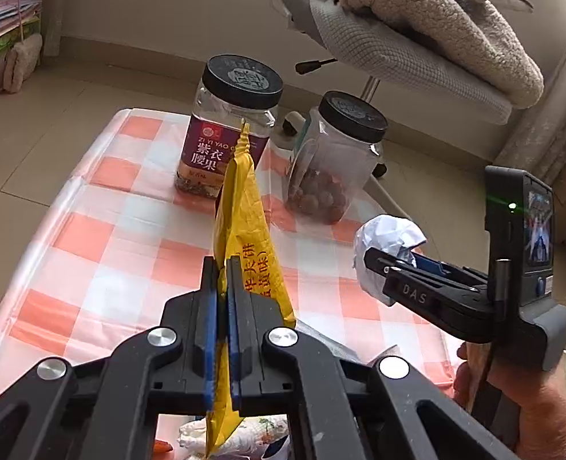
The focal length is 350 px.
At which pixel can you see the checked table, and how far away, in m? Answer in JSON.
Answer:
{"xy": [92, 238], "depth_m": 0.349}

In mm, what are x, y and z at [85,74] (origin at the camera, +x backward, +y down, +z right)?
(-1042, -559, -707)

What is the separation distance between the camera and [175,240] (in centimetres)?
39.4

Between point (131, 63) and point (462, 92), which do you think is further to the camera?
point (131, 63)

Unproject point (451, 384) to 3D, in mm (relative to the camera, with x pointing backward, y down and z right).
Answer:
(-386, 201, 222)

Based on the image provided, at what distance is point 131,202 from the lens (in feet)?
1.326

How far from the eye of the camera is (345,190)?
48.0 centimetres

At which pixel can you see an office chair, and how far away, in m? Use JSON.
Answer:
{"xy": [390, 32], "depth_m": 0.478}

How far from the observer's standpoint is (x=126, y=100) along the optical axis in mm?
1016

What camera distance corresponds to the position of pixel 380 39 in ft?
1.512

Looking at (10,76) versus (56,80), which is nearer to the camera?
(10,76)

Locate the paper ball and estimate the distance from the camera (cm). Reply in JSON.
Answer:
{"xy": [387, 233], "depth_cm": 30.9}

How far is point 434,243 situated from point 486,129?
815 millimetres

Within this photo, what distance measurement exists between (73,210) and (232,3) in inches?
40.10

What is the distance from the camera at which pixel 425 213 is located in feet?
3.840

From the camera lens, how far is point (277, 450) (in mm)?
247

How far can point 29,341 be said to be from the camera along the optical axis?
24.7 cm

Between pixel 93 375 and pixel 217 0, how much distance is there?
1.262 meters

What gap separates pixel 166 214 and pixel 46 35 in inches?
41.66

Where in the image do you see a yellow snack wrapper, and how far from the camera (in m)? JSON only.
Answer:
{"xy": [244, 215], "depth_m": 0.134}

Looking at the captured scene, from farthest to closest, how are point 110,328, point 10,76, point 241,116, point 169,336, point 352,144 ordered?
point 10,76 → point 352,144 → point 241,116 → point 110,328 → point 169,336
